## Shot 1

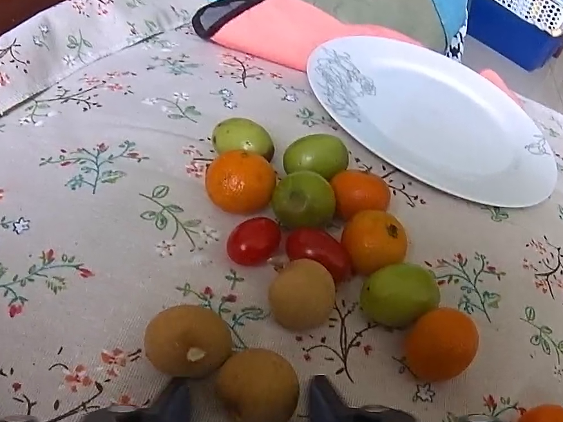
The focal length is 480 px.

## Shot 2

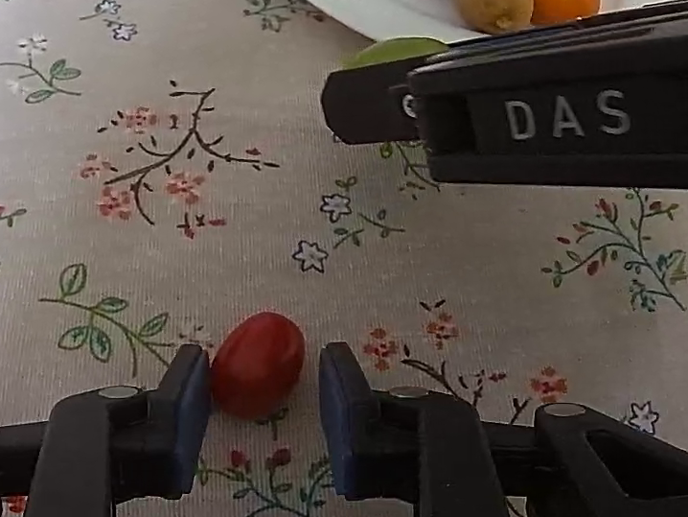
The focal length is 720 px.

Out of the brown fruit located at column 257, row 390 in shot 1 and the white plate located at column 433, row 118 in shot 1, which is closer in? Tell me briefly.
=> Should be the brown fruit.
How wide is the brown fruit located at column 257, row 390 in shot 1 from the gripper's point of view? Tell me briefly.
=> Roughly 27 millimetres.
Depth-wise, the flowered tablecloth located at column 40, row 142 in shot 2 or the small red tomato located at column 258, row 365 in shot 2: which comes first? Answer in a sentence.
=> The small red tomato sits closer.
